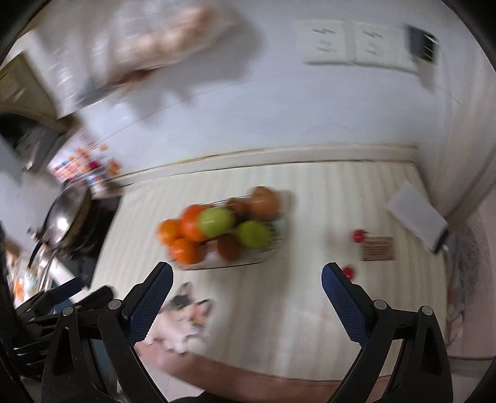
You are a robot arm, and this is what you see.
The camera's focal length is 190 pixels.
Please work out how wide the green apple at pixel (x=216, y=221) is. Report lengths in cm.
6.8
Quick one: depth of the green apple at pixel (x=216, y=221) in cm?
33.6
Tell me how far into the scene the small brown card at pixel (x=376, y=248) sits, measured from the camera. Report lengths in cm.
30.6
